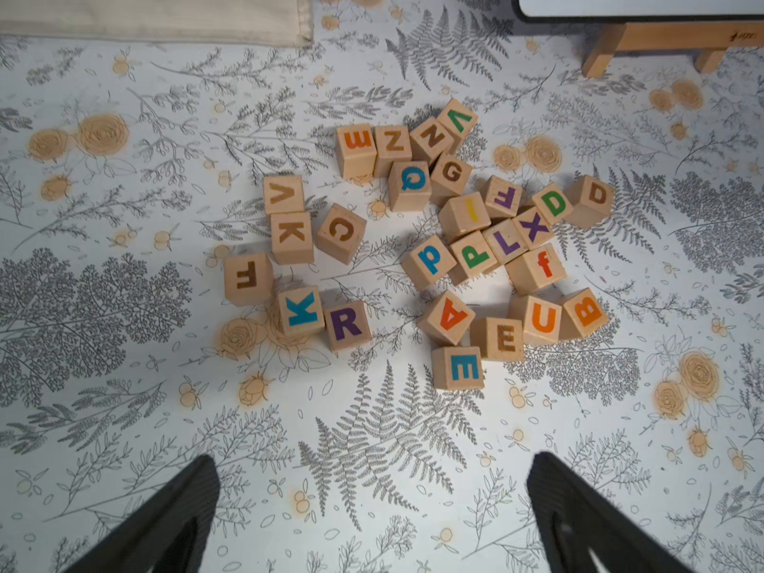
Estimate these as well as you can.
* **finger-to-flowery cloth seen at (90, 156) gap:** 32.9 centimetres.
* **pre-approach end effector alignment for the pale wooden block seen at (290, 225):** 6.0 centimetres left, then 1.5 centimetres up.
* **the pale wooden block seen at (290, 225) depth from viewpoint:** 24.6 centimetres.
* **fingertip distance (the plain block seen at (456, 361)):** 15.6 centimetres.
